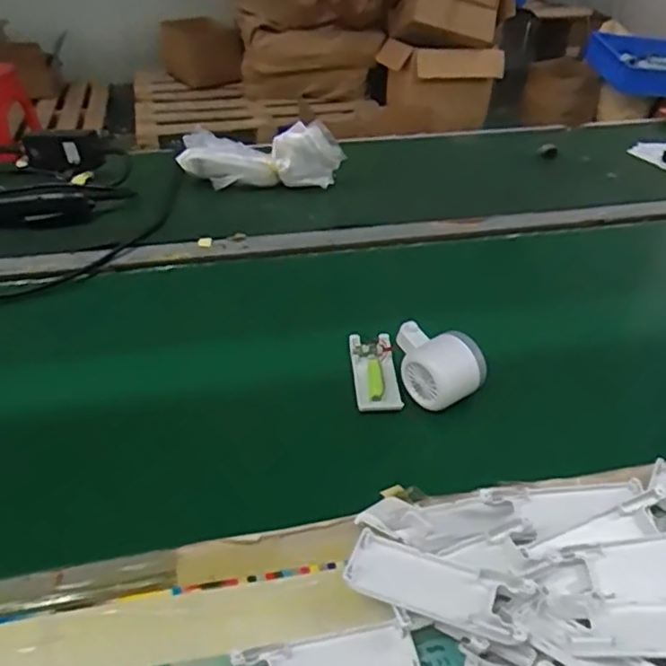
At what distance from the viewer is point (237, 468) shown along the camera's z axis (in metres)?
0.592

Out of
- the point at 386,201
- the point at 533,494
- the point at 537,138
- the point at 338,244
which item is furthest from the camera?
the point at 537,138

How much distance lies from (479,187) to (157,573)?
795mm

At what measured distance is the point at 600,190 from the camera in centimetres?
101.6

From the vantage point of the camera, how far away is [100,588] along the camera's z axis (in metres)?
0.422

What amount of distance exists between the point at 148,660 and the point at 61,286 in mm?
483

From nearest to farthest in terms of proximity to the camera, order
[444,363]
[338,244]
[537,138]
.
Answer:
[444,363] < [338,244] < [537,138]

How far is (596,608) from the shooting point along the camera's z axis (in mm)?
371

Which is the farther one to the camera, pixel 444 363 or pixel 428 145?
pixel 428 145

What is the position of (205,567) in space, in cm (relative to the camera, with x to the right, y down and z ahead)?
(-8.6, 15.7, 43.3)

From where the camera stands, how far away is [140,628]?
398 millimetres

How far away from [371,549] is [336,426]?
211 millimetres

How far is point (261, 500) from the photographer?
1.978 feet

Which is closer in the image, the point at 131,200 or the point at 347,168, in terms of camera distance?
the point at 131,200

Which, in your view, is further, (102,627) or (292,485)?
(292,485)

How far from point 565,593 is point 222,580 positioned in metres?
0.216

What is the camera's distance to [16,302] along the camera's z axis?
72.1cm

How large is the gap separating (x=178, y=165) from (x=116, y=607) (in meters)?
0.711

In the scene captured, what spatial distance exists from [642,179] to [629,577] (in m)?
0.799

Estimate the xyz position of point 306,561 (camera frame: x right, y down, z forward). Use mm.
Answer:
(-18, 154, 436)

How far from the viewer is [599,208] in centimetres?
90.9

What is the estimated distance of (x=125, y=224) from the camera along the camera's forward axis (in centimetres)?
87.6

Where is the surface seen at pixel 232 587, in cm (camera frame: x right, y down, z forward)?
(-6.5, 16.6, 42.2)
